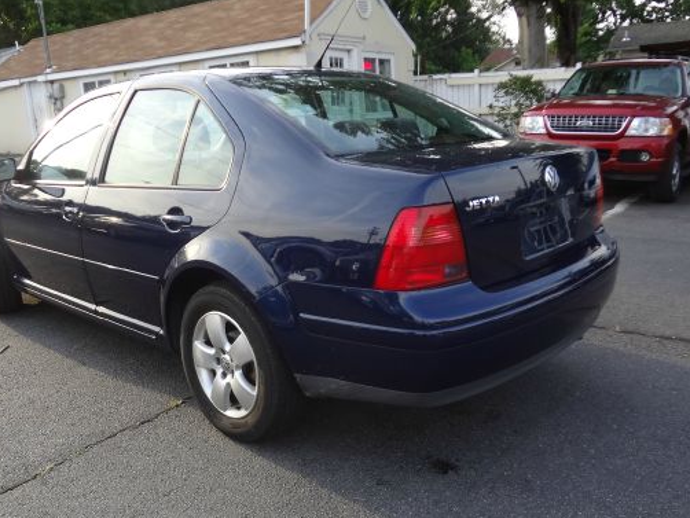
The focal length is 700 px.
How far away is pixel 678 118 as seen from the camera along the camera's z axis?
833cm

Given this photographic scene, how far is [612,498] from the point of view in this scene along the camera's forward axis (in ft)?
8.56

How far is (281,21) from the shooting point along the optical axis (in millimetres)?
18759

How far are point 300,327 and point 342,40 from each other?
58.7 feet

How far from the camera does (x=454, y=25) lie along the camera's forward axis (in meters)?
47.1

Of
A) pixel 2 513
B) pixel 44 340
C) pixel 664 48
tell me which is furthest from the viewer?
pixel 664 48

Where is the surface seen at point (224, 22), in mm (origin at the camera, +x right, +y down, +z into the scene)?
(-3577, -7027, 20933)

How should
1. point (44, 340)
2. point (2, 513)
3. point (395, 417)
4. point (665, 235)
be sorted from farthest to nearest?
point (665, 235), point (44, 340), point (395, 417), point (2, 513)

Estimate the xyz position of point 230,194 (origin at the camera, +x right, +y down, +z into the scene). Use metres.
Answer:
(-0.48, -0.27, 2.95)

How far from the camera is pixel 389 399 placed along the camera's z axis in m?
2.61

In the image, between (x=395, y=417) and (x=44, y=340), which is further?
(x=44, y=340)

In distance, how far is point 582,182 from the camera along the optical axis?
321 cm

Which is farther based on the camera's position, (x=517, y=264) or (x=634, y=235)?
(x=634, y=235)

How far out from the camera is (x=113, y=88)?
395 cm

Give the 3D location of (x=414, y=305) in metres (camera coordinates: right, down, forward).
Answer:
(0.24, 0.16, 2.48)

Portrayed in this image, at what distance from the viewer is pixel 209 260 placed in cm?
292

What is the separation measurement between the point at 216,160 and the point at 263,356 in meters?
0.90

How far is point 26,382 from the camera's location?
3.90 meters

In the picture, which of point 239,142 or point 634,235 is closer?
point 239,142

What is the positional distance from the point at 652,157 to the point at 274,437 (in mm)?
6724

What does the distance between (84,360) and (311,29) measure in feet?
48.8

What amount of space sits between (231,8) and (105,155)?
19.8m

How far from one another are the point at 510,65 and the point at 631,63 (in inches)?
1962
